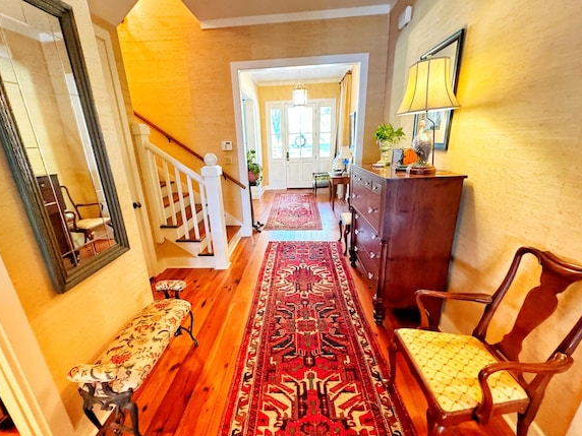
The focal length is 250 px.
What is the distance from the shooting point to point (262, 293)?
8.29 ft

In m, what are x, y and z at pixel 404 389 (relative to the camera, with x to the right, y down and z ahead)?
(0.68, 1.04, 1.52)

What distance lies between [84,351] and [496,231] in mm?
2312

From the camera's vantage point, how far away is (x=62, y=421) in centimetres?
109

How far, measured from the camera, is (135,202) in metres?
2.46

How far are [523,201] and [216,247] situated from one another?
270cm

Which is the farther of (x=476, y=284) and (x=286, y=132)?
(x=286, y=132)

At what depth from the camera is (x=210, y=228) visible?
3054mm

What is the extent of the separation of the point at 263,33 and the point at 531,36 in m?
3.00

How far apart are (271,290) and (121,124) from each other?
88.9 inches

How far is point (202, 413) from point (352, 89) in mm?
5492

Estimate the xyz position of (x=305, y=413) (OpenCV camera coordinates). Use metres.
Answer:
(0.08, 1.09, 1.37)

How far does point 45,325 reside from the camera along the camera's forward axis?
1.04 meters

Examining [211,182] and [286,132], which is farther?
[286,132]

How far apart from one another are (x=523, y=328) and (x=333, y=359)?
1065mm

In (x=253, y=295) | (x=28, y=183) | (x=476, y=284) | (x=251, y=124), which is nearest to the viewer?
(x=28, y=183)

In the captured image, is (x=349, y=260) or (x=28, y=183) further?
(x=349, y=260)

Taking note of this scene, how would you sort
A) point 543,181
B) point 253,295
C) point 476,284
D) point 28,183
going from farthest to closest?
point 253,295, point 476,284, point 543,181, point 28,183

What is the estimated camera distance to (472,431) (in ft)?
4.26

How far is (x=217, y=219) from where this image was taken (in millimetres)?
2863

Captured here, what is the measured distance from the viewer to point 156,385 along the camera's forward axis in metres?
1.54

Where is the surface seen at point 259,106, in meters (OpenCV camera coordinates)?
(-0.88, -3.03, 7.00)

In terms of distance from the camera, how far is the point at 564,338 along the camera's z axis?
1001 mm
